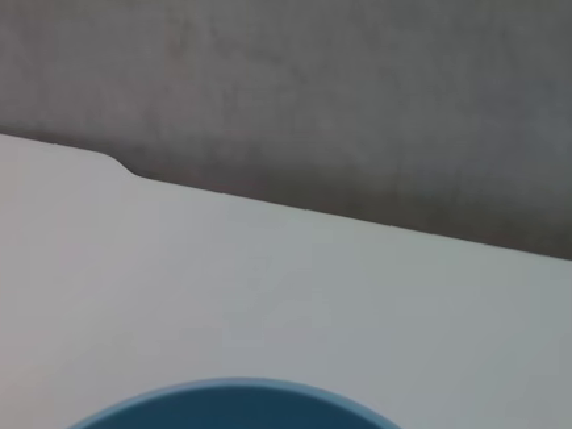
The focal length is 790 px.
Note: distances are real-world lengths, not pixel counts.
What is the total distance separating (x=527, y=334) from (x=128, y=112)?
0.36 m

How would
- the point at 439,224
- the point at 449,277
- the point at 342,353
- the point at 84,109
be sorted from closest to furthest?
the point at 342,353, the point at 449,277, the point at 439,224, the point at 84,109

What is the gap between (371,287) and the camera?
1.584 feet

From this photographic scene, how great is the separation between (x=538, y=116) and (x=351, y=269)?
0.15 m

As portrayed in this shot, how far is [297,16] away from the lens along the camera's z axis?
52.8 cm

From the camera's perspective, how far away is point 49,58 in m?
0.64

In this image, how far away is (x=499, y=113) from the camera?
50.5 centimetres

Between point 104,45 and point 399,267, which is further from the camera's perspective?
point 104,45

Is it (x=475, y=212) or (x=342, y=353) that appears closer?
(x=342, y=353)

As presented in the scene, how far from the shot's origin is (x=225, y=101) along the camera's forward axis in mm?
588

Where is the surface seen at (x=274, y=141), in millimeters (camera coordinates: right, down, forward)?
(-9, -54, 588)

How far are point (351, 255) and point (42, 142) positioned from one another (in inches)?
12.12

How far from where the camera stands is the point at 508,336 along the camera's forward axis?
438 millimetres

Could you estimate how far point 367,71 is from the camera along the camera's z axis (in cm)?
52.7

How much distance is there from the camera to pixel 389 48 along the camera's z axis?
512 mm

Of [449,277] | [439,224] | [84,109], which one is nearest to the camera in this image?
[449,277]

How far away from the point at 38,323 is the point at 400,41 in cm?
27.8

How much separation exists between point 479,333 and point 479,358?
0.071ft

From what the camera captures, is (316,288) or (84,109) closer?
(316,288)

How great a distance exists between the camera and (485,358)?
0.42m

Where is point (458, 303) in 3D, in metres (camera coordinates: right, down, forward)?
(0.102, 0.053, 0.467)

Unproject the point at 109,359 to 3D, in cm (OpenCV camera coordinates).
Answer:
(-9.4, 7.8, 43.0)

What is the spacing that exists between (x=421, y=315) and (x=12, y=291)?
24.5 centimetres
